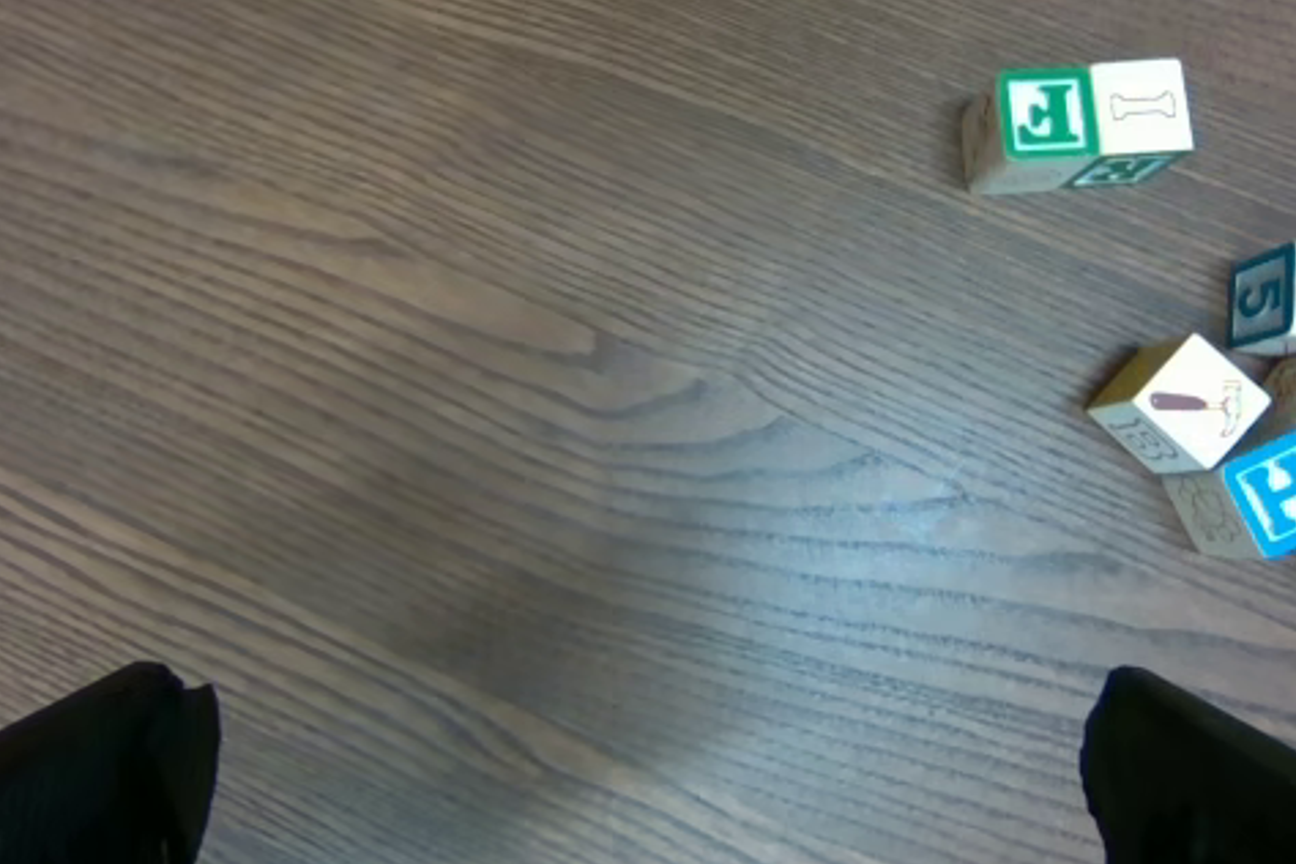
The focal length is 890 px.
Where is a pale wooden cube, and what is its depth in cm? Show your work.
Position in the image: (1179, 403)
Endpoints: (1135, 453), (1223, 355)
Size in the image = √((1223 - 1135)² + (453 - 355)²) = 132 px
Physical size ≈ 3.8 cm
Depth = focal length × physical size / size in the image = 890 × 3.8 / 132 = 25.6 cm
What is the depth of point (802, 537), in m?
0.290
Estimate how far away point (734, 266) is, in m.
0.302
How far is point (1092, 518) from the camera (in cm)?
29.0
